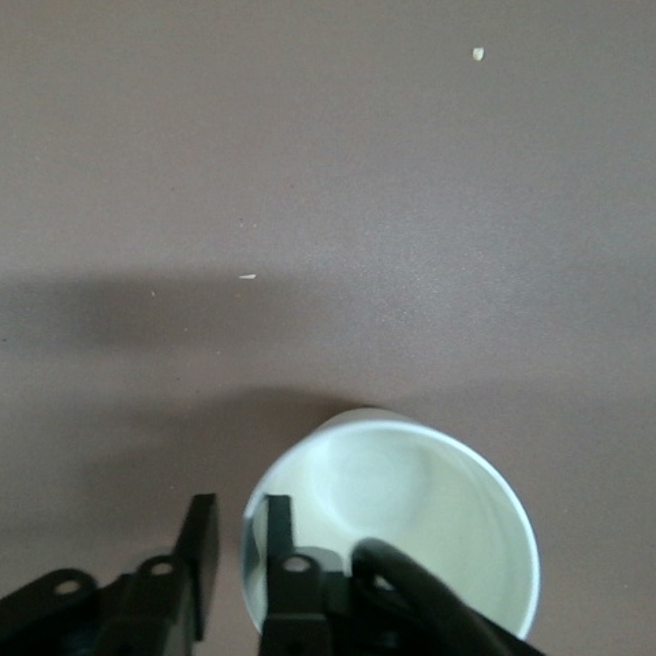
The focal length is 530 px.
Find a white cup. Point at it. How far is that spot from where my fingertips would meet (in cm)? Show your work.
Where the fingertips would meet: pixel (237, 522), depth ≈ 16.4 cm
White cup: pixel (373, 474), depth ≈ 19.9 cm
Ahead = object depth - fingertip depth = 19.9 - 16.4 = 3.5 cm
Right of the fingertips ≈ 4.9 cm
Down from the fingertips ≈ -0.5 cm
Straight-line distance = sqrt(ahead^2 + right^2 + down^2) = sqrt(3.5^2 + 4.9^2 + (-0.5)^2) = 6.0 cm
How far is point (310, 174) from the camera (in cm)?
21.0
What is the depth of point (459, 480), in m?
0.183
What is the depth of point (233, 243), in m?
0.212
